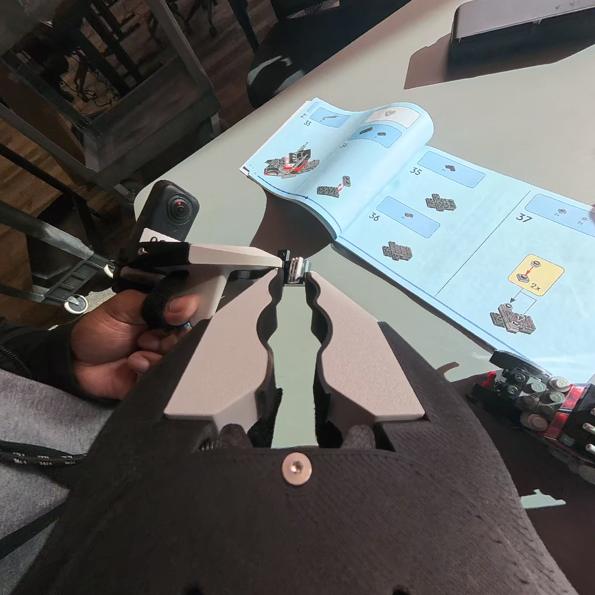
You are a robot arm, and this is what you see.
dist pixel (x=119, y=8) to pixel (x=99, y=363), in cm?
The distance is about 576.0 cm.
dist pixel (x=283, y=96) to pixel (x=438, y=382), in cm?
The distance is about 40.7 cm.
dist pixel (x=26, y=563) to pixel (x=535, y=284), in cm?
The distance is about 36.9 cm.
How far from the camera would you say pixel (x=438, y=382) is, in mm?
It's about 74 mm away.
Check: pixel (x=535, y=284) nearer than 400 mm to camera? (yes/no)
yes
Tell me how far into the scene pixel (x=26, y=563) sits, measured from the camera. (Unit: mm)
Roughly 148 mm from the viewpoint.
